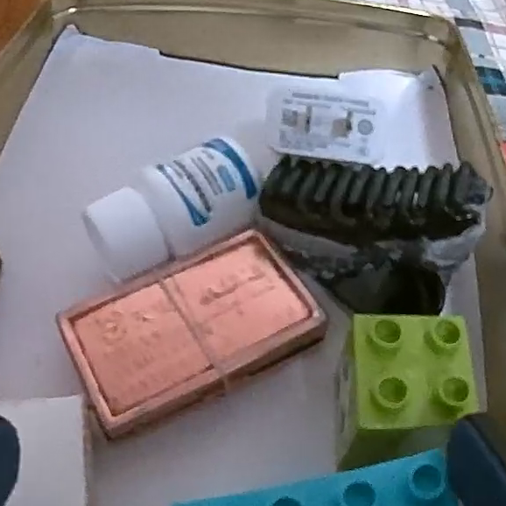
The gold tray at 312,35 lies, in relation to the white bottle, on the right side of it in the image.
toward the white bottle, the camera-relative depth direction for the gold tray at 312,35: closer
Toward the white bottle, the gold tray at 312,35 must move in the image in this vertical direction: down.
